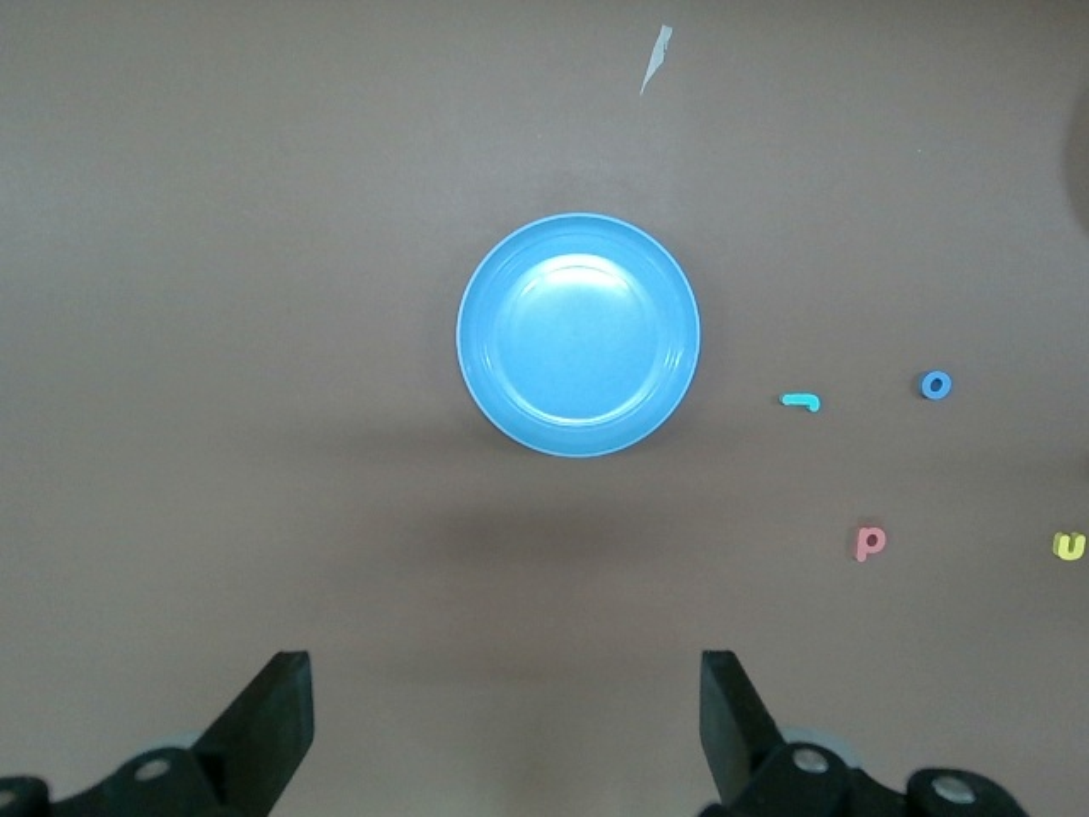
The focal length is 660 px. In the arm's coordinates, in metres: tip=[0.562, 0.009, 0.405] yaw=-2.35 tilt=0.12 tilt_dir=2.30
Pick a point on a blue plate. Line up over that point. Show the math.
Blue plate: pixel (581, 315)
Where the gripper would land: (540, 390)
Error right in the picture ≈ 0.035 m
Error up in the picture ≈ 0.061 m
Picture right, in the arm's axes = (cos(yaw), sin(yaw)) = (cos(-2.35), sin(-2.35)) = (-0.703, -0.711)
Picture up, in the arm's axes = (-sin(yaw), cos(yaw)) = (0.711, -0.703)
Move = error right · picture right + error up · picture up = 0.035 · (-0.703, -0.711) + 0.061 · (0.711, -0.703) = (0.019, -0.068) m
Target = tip + move = (0.562, 0.009) + (0.019, -0.068) = (0.581, -0.059) m
Length of the move = √(0.019² + (-0.068)²) = 0.071 m
Lined up already (within 0.02 m)? 0.071 ≥ 0.02, so no
